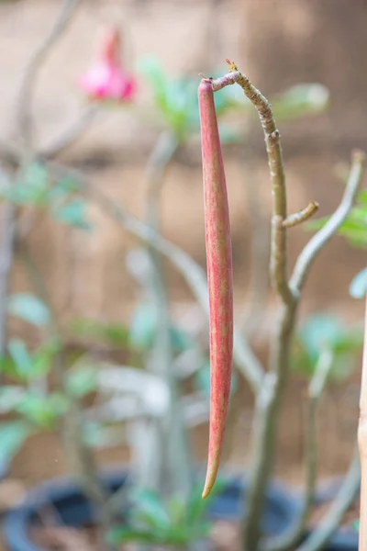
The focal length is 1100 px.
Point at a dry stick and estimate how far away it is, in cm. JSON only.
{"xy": [283, 320], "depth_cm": 52.7}
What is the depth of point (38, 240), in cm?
104.4
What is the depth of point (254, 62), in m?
1.002
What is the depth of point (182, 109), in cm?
73.6
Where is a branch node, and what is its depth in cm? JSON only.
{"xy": [301, 215], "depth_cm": 44.3}
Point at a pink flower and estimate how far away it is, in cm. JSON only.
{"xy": [108, 73], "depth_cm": 76.3}
